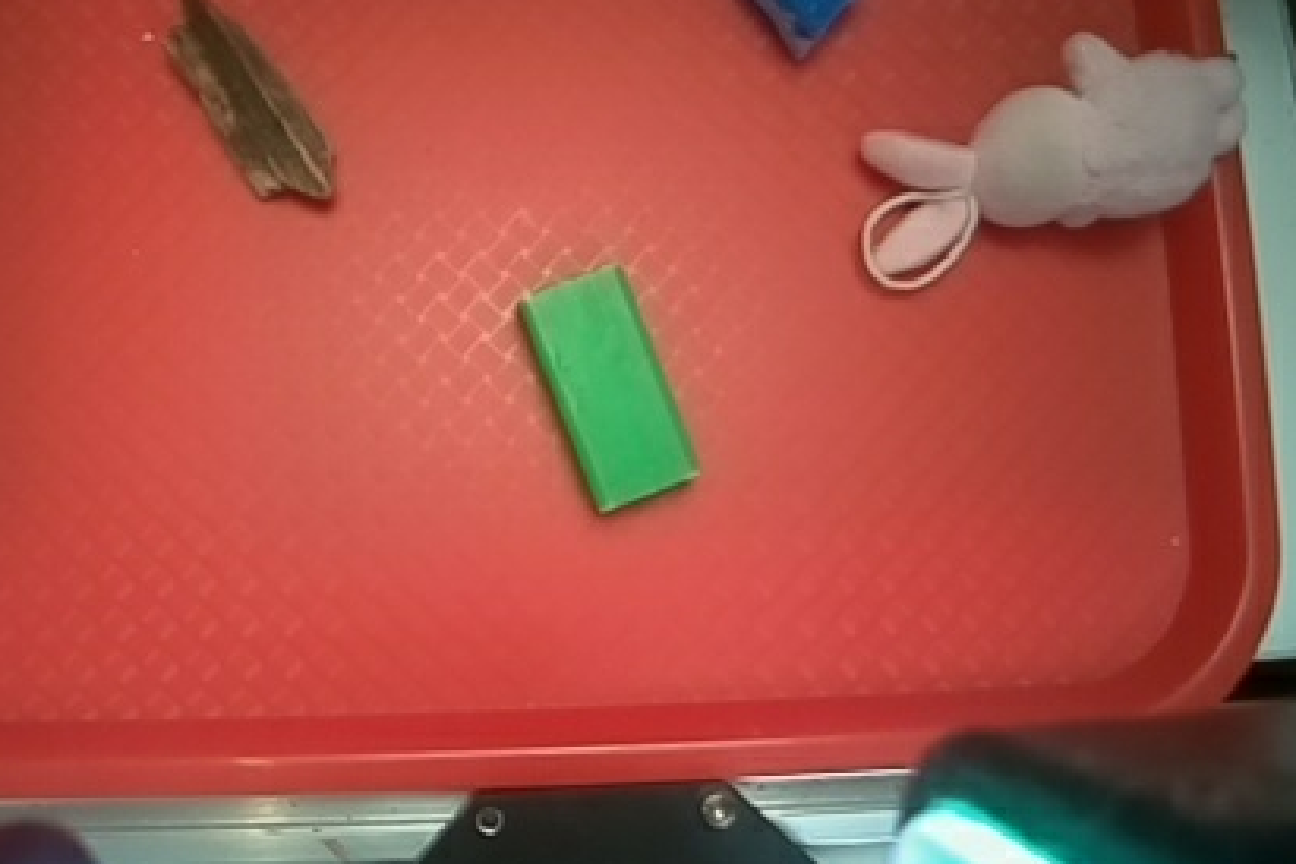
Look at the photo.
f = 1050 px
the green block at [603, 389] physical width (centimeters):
2.8
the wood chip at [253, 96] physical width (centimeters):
2.3
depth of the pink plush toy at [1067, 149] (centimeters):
25.9
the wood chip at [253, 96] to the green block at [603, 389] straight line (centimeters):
12.3
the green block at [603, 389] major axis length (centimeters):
5.9
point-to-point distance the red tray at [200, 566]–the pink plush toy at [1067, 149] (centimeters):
24.9
